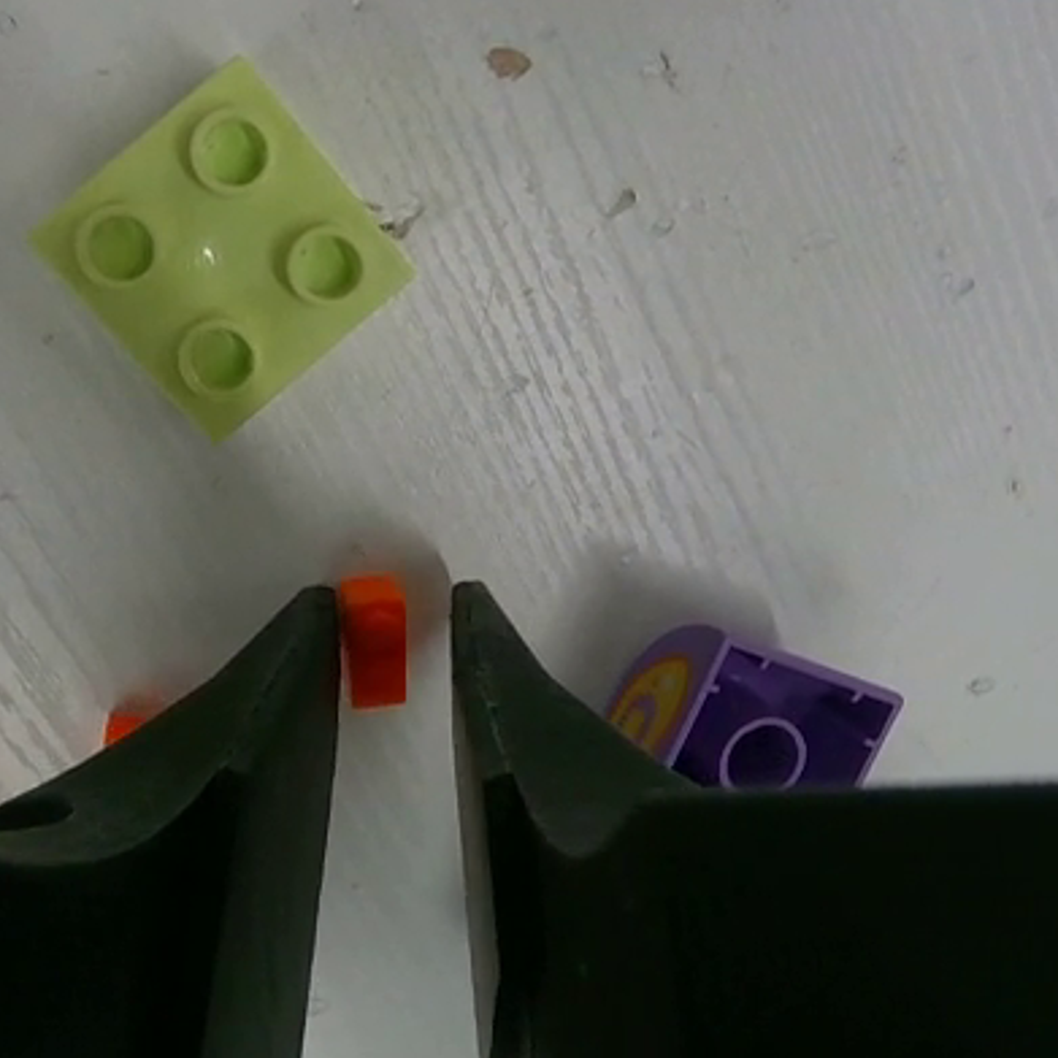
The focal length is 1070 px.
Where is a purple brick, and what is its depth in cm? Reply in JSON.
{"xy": [780, 721], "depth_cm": 14.7}
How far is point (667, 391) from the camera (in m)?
0.155
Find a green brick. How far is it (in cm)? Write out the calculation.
Position in the image: (217, 250)
Edge pixels: (132, 144), (318, 362)
Size in the image = sqrt((318 - 132)**2 + (362 - 144)**2) = 287 px
Physical size ~ 3.1 cm
Distance from the camera = focal length * physical size / size in the image = 1070 * 3.1 / 287 = 11.6 cm
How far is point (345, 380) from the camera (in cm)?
14.5
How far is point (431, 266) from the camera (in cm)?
14.4
